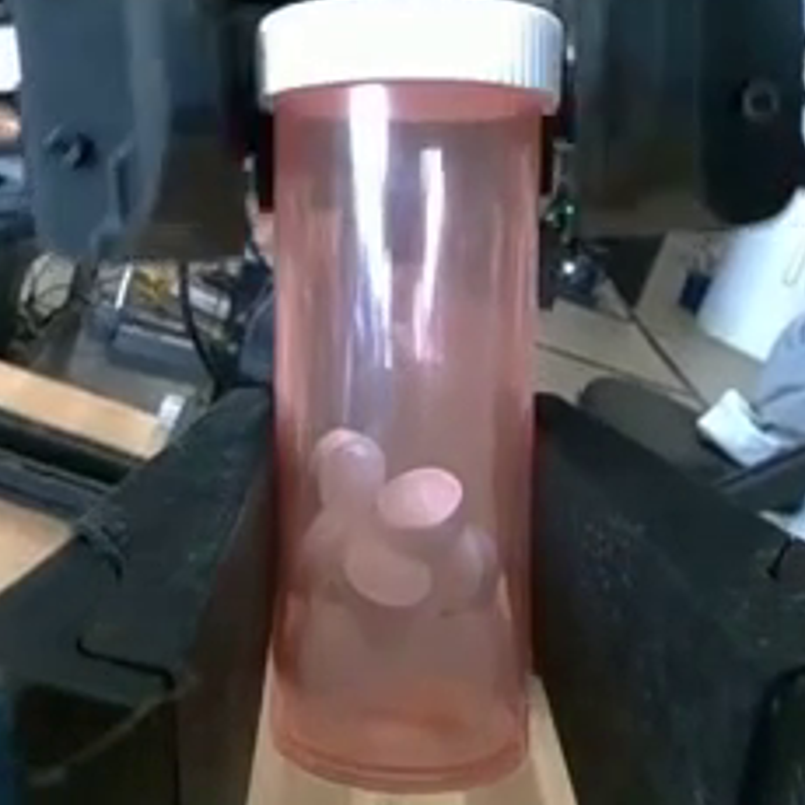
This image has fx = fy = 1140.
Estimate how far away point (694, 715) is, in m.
0.067
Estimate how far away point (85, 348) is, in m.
2.618
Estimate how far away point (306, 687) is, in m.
0.092
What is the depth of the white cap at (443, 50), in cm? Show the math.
Physical span: about 2.5 cm
Edge pixels: (260, 50), (558, 50)
Span in pixels = 558 - 260 = 298 px
Depth = focal length * physical span / span in pixels = 1140 * 2.5 / 298 = 9.6 cm
